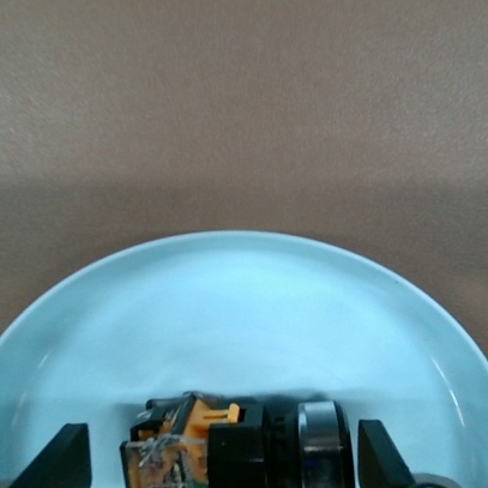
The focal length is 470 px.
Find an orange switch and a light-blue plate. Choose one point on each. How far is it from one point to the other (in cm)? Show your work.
Orange switch: pixel (241, 477), depth: about 13.1 cm
Light-blue plate: pixel (228, 311), depth: about 15.3 cm
Gap in the image plane: about 4.5 cm
Depth gap = 15.3 - 13.1 = 2.2 cm
Total distance = sqrt(gap in the image plane^2 + depth gap^2) = sqrt(4.5^2 + 2.2^2) = 5.0 cm
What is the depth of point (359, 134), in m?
0.144
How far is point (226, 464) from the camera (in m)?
0.131
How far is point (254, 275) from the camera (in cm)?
14.9
